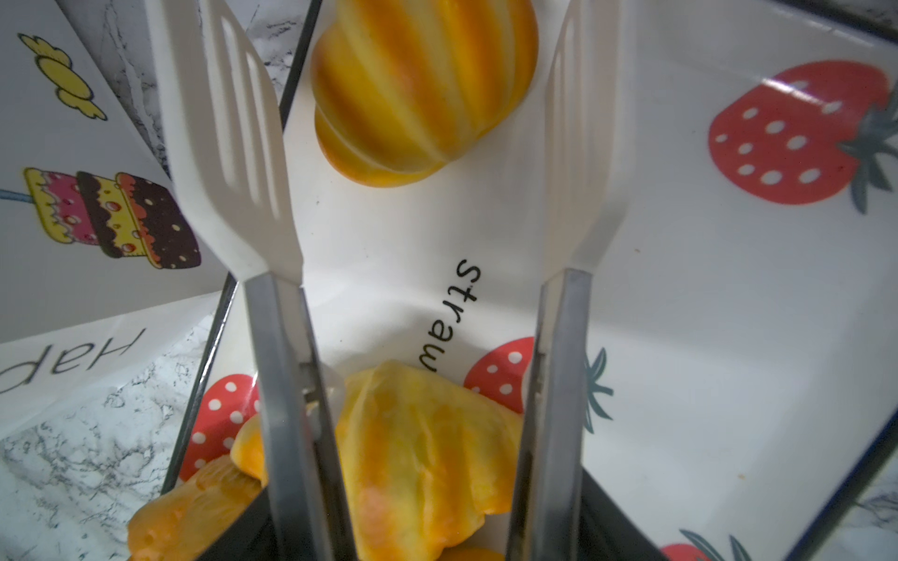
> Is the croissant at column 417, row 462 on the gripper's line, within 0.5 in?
no
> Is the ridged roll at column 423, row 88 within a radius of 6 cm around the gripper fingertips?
no
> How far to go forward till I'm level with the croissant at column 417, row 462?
About 0.011 m, forward only.
